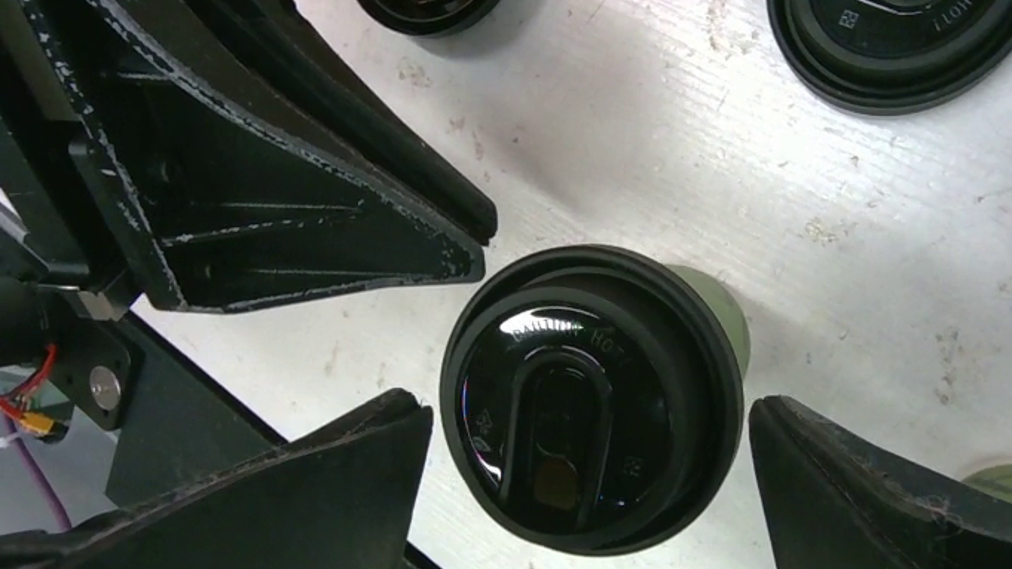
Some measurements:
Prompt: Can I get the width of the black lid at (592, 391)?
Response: approx. 8.2 centimetres

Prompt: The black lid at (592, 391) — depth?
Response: approx. 16.2 centimetres

